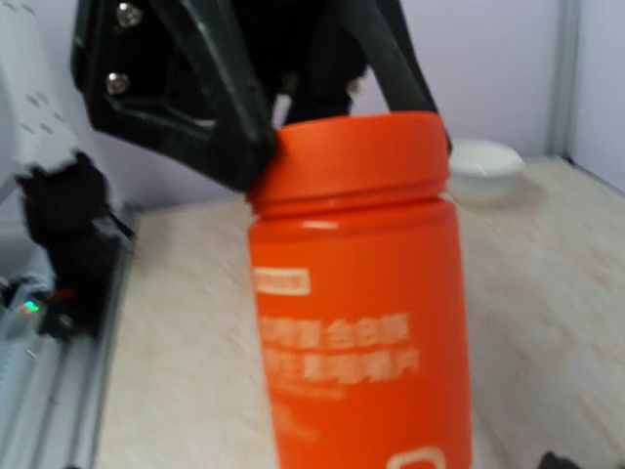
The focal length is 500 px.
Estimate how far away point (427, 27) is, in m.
0.72
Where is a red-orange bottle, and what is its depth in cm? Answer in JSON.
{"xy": [356, 271], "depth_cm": 10.0}
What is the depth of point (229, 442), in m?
0.35
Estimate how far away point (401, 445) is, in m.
0.10
